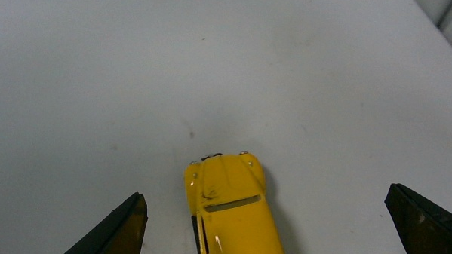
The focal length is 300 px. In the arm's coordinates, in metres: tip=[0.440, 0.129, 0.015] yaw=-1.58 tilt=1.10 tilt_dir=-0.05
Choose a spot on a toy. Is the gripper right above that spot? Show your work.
Toy: at (232, 227)
Where the gripper would land: (234, 235)
Error right in the image ≈ -0.001 m
Error up in the image ≈ 0.004 m
Image right, in the arm's axes = (cos(yaw), sin(yaw)) = (cos(-1.58), sin(-1.58)) = (-0.009, -1.000)
Image up, in the arm's axes = (-sin(yaw), cos(yaw)) = (1.000, -0.009)
Move = error right × image right + error up × image up = -0.001 × (-0.009, -1.000) + 0.004 × (1.000, -0.009) = (0.004, 0.001) m
Target = tip + move = (0.440, 0.129) + (0.004, 0.001) = (0.444, 0.130) m
Distance to move = √(0.004² + 0.001²) = 0.004 m
Lined up (within 0.02 m)? 0.004 < 0.02, so yes
